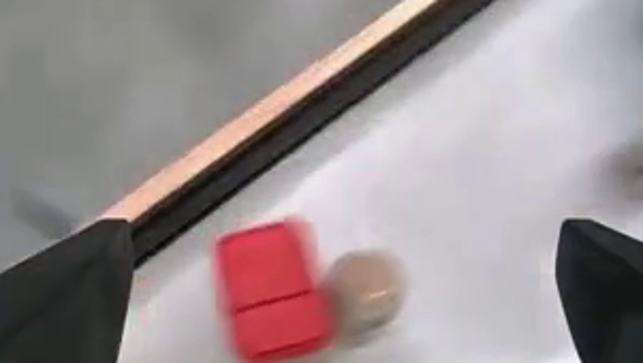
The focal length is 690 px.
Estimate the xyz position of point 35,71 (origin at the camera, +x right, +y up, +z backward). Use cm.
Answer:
(-64.0, 24.6, -150.2)

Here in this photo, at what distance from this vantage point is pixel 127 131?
4.725 feet

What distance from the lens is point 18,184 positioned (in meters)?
1.39

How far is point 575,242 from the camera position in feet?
0.34

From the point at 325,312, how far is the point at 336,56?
210mm

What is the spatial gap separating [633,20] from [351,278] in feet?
1.01

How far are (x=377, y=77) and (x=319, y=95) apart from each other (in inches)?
1.64

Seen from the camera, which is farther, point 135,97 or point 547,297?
point 135,97

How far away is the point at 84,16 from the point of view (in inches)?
61.75

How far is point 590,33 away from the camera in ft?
1.64

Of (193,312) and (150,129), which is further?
(150,129)

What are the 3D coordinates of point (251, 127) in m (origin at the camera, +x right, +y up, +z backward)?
(-0.046, 0.036, -0.448)

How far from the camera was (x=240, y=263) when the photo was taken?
13.20 inches

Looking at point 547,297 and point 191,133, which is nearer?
point 547,297

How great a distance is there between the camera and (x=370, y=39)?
481 mm

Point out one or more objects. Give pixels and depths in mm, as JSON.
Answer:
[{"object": "small grey-brown jar", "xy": [364, 291], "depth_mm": 355}, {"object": "red box", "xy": [268, 293], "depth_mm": 329}]

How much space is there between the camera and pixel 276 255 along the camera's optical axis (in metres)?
0.34

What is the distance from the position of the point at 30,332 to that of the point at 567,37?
1.603 ft
